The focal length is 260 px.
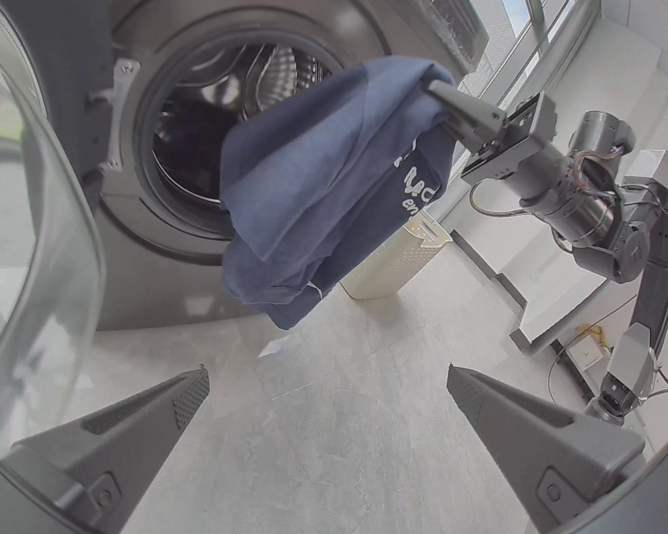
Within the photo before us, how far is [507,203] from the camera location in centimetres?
206.1

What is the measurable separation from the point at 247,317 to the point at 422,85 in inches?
25.68

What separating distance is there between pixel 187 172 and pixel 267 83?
0.26m

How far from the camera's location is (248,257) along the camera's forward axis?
0.738 ft

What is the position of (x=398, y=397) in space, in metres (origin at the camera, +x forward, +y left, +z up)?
(0.752, -0.201, -0.412)

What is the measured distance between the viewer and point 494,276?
230.0 cm

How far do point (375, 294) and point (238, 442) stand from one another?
0.71 m

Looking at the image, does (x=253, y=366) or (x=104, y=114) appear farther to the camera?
(x=253, y=366)

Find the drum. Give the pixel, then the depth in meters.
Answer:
[214,130], 0.496 meters

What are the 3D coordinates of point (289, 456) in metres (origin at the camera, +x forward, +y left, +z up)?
(0.481, 0.091, -0.412)

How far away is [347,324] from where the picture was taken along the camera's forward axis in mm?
869

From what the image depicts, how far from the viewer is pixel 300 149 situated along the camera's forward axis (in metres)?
0.17

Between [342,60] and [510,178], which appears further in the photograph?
[342,60]

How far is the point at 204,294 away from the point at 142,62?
42.2cm

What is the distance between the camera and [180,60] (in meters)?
0.18

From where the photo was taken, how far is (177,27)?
156 millimetres

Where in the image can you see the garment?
(324,181)

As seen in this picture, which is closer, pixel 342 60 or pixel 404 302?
pixel 342 60

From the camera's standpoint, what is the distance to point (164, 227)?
0.33m
